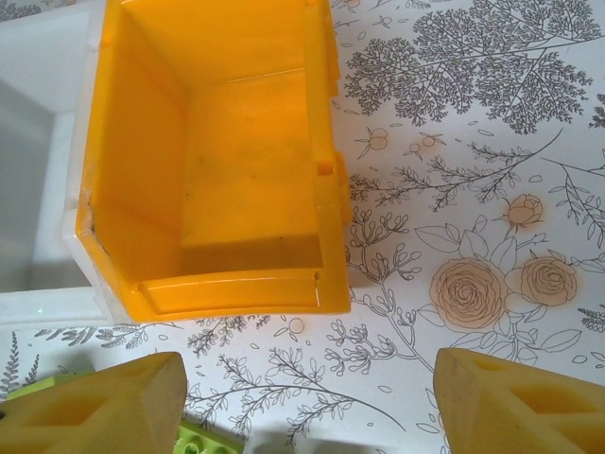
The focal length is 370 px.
The range from the camera to the point at 304,116 is 0.246 meters.
Relative to the camera, the point at 319,154 sits at a depth of 0.156 meters.
The point at 487,107 sits 0.224 meters from the camera.
Seen from the camera, the point at 270,433 lies at a depth of 0.204 meters.
The distance of the point at 250,407 from the point at 205,355 is about 0.041 meters.
The camera depth at the point at 63,405 is 0.070 meters.
Between the point at 304,116 and the point at 63,405, the distance is 0.211 meters.
The distance between the lens and the point at 205,355 is 0.223 meters.
